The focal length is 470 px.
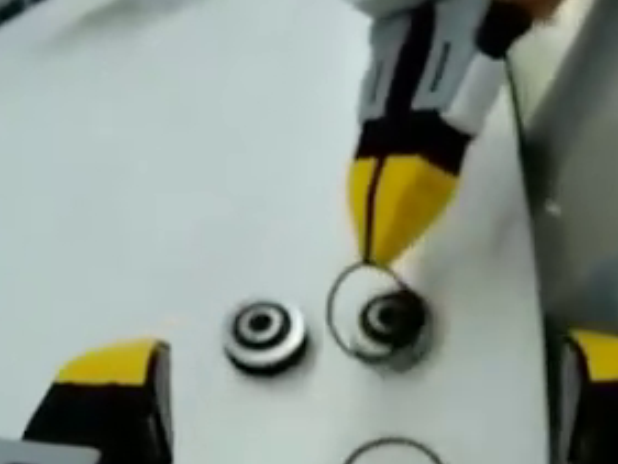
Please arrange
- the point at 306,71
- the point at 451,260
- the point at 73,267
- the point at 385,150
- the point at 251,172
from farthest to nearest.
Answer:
the point at 306,71 > the point at 251,172 > the point at 73,267 > the point at 451,260 > the point at 385,150

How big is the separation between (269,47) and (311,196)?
0.927ft

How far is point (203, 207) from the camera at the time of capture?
1.080 feet

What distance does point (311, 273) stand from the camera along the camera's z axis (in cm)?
27.2

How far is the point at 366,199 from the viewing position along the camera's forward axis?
20.7 centimetres

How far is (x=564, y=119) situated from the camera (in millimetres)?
284

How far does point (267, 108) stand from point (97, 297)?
0.23m

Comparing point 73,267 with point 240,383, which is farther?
point 73,267

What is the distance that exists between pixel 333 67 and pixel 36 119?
362 millimetres

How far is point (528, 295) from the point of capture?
23.2 cm

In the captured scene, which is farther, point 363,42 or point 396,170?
point 363,42

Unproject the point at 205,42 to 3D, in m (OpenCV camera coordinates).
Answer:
(-0.141, -0.242, 0.571)

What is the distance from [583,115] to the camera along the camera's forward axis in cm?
26.4

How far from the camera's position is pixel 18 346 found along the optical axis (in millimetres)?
256

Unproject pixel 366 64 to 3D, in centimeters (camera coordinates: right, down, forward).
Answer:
(5.7, -16.9, 45.2)

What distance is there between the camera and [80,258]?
0.31m

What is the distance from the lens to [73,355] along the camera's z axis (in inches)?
9.86

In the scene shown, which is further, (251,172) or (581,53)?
(251,172)

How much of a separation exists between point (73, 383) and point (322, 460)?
132mm

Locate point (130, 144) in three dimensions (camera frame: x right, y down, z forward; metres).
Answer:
(-0.166, -0.075, 0.409)

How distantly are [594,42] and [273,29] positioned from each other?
0.42m

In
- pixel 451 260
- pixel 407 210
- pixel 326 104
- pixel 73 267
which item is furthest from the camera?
pixel 326 104

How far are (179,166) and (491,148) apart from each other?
246 mm
